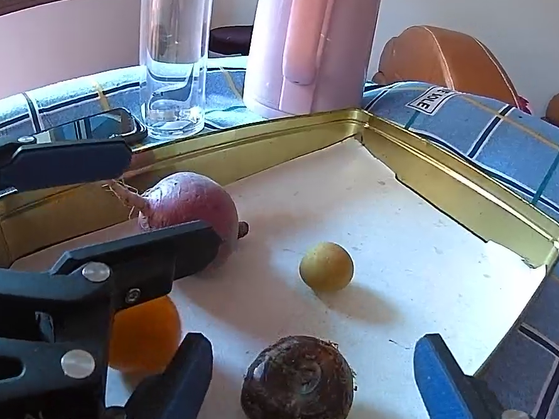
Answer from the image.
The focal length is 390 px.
Question: Which object is physically narrower, the yellow-green round fruit located at (x=325, y=267) or the dark brown round fruit located at (x=298, y=389)?
Answer: The yellow-green round fruit

Question: Seen from the camera, does the dark brown round fruit located at (x=298, y=389) have to move closer or farther to get over to the yellow-green round fruit located at (x=325, y=267)?
Answer: Farther

Question: The dark brown round fruit located at (x=298, y=389) remains still. In the picture, must the yellow-green round fruit located at (x=325, y=267) travel down or up to get to it?
Answer: Down

